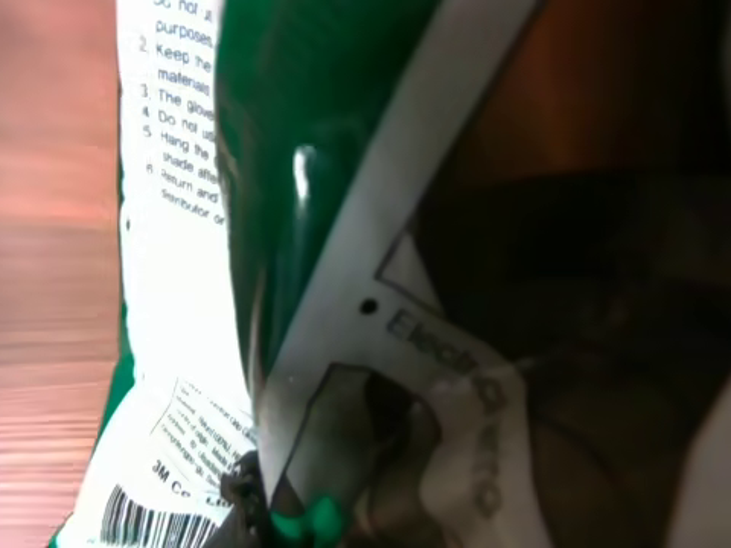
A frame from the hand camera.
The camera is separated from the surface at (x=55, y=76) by 10.7 in.
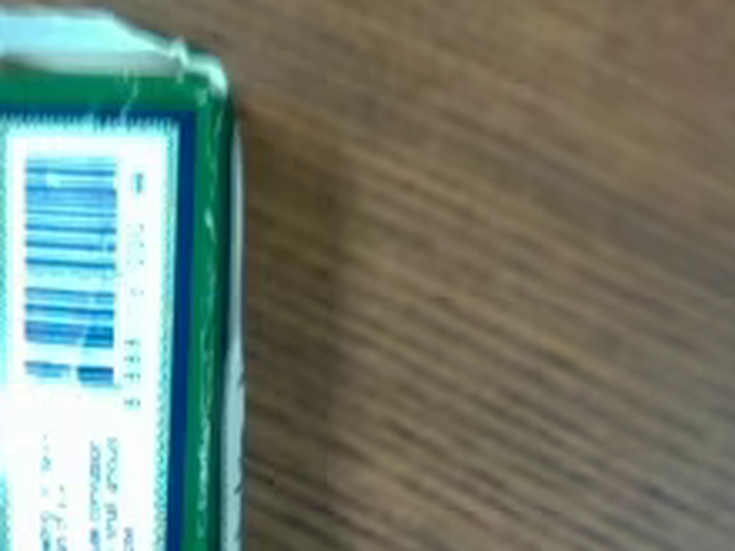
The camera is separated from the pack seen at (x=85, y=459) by 4.1 in.
